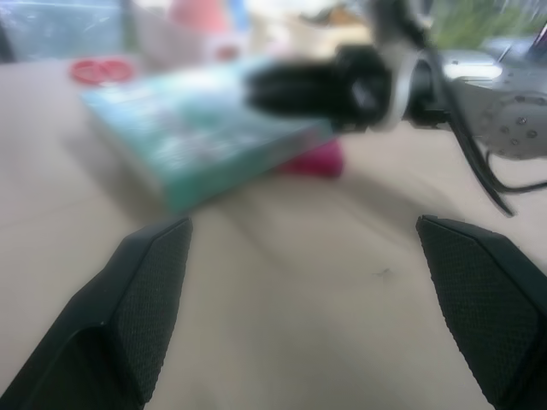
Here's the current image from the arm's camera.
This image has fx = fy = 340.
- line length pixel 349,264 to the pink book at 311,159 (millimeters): 128
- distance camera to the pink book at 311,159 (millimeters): 344
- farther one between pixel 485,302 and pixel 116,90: pixel 116,90
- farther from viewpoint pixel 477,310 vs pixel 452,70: pixel 452,70
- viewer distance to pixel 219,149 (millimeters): 279
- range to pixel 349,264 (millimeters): 259
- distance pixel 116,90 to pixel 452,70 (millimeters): 310
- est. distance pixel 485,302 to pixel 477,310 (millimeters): 4
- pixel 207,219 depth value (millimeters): 282
